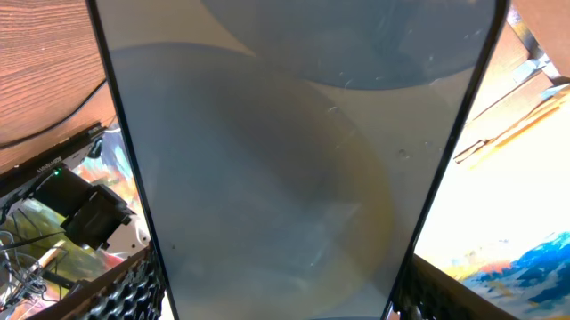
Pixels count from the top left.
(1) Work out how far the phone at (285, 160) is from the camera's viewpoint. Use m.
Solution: Roughly 0.072 meters from the viewpoint.
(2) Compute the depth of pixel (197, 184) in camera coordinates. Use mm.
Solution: Pixel (197, 184) sits about 75 millimeters away.
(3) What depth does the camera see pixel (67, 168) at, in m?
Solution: I'd estimate 0.456 meters.
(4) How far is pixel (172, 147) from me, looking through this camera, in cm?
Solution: I'd say 7.1 centimeters.
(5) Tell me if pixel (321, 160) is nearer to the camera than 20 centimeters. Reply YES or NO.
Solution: YES
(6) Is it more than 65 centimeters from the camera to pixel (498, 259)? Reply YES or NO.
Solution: YES
